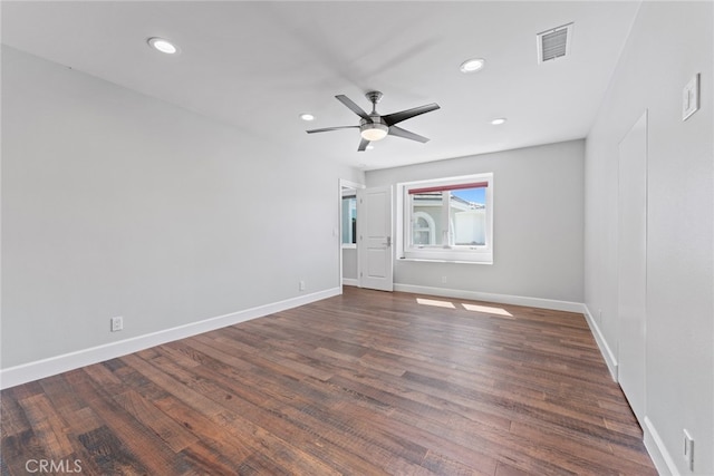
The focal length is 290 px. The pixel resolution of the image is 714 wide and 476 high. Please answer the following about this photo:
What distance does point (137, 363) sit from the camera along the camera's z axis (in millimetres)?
2576

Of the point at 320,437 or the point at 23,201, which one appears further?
the point at 23,201

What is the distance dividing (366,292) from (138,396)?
4101mm

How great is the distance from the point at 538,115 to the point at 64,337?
205 inches

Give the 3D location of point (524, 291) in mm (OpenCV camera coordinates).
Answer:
(2709, 864, 4648)

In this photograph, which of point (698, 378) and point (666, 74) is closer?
point (698, 378)

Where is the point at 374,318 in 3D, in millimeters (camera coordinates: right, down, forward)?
(239, 1108, 3975)

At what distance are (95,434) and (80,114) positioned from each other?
2542mm

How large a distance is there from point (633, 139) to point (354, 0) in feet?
6.46

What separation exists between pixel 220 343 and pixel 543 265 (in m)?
4.65

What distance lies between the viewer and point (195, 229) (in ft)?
11.0

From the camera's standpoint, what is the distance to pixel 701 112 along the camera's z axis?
105 cm

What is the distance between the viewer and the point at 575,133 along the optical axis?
393 cm

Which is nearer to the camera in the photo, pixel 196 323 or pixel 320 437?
pixel 320 437

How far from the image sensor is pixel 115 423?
1.77 m

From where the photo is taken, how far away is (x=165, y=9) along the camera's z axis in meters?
1.80

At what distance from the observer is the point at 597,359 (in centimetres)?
260

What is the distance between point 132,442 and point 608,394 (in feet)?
10.1

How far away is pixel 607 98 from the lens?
2.72m

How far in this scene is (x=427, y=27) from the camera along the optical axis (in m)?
1.93

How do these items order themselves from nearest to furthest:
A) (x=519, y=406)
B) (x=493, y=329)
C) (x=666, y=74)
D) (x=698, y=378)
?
1. (x=698, y=378)
2. (x=666, y=74)
3. (x=519, y=406)
4. (x=493, y=329)

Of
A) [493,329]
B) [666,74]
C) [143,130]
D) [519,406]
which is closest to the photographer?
[666,74]

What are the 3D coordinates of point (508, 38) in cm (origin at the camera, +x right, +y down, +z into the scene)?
(107, -141, 203)
